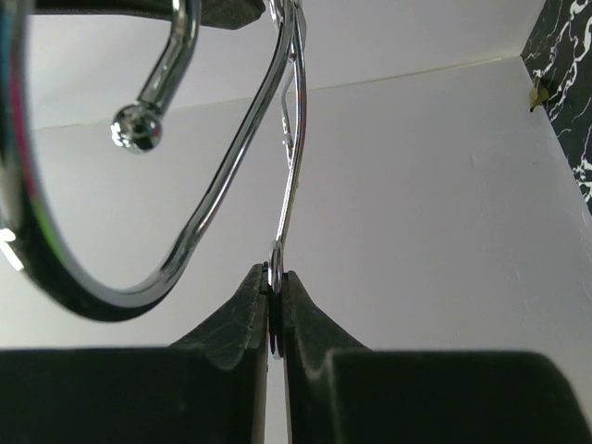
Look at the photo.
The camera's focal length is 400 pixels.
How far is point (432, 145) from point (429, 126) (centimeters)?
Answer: approximately 3.5 cm
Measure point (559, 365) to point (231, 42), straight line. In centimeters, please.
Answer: approximately 56.6 cm
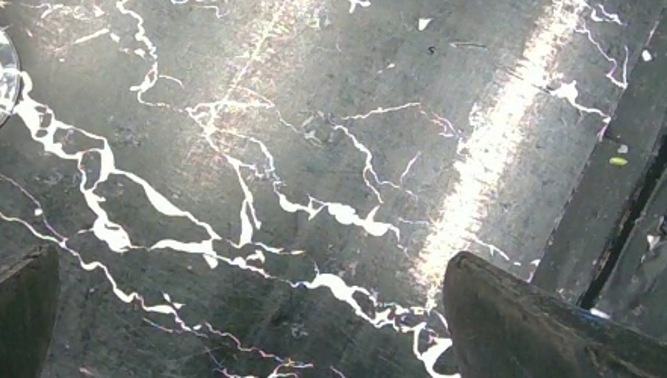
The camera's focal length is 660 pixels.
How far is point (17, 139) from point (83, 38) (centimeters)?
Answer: approximately 5.9 cm
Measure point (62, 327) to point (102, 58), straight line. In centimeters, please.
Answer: approximately 13.2 cm
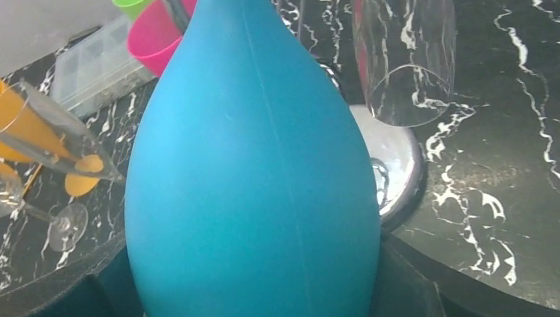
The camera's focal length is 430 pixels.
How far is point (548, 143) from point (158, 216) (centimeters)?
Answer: approximately 37.7 cm
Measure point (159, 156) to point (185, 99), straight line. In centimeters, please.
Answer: approximately 1.3 cm
